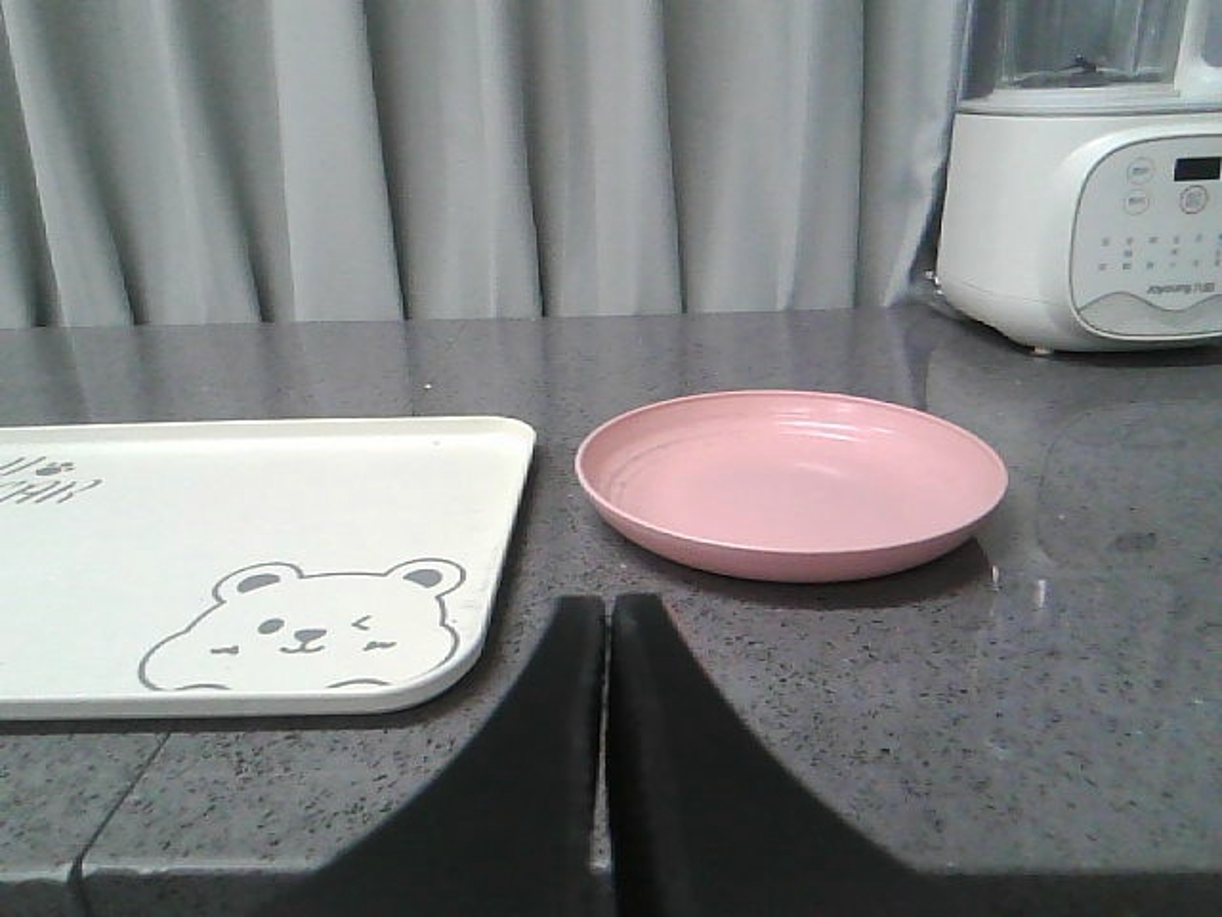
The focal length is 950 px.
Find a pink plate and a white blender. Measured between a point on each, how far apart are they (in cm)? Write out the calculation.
Pink plate: at (753, 486), depth ~ 47.3 cm
White blender: at (1079, 243), depth ~ 62.4 cm
Gap in the image plane ~ 27.9 cm
Depth gap = 62.4 - 47.3 = 15.1 cm
Distance = sqrt(gap in the image plane**2 + depth gap**2) = sqrt(27.9**2 + 15.1**2) = 31.7 cm
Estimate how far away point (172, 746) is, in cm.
31.4
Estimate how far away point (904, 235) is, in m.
0.84
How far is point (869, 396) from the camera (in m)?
0.62
